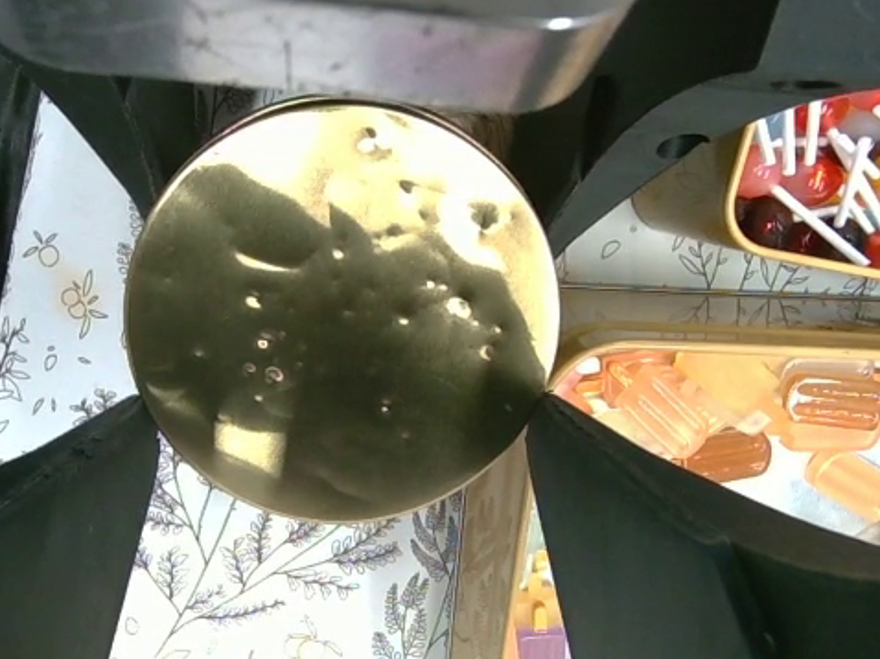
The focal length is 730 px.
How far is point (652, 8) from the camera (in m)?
0.119
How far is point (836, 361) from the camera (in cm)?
19.8
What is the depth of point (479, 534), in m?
0.197
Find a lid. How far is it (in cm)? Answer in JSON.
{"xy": [339, 302], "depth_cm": 13.3}
